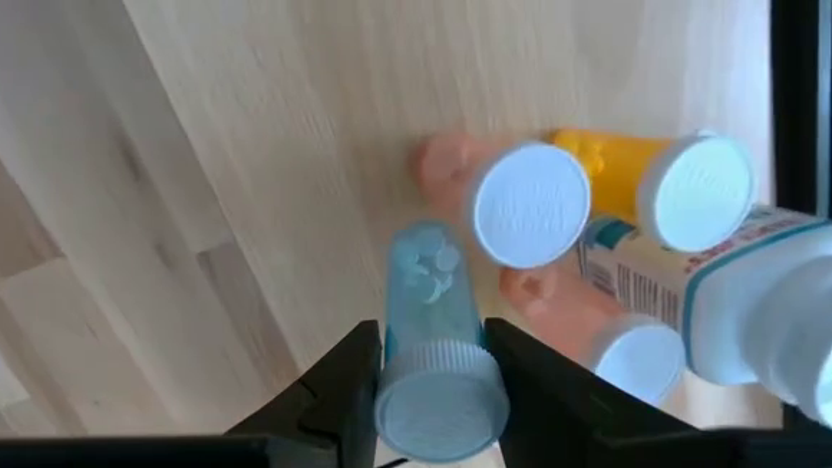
Quick check: width of the white cap at x=531, y=191?
25 millimeters

depth from camera for the larger white bottle
Options: 69 millimeters | 111 millimeters | 180 millimeters | 292 millimeters
111 millimeters

How far off is the white cap at x=531, y=191 from whoever took this picture?
Options: 190 millimeters | 92 millimeters | 44 millimeters
92 millimeters

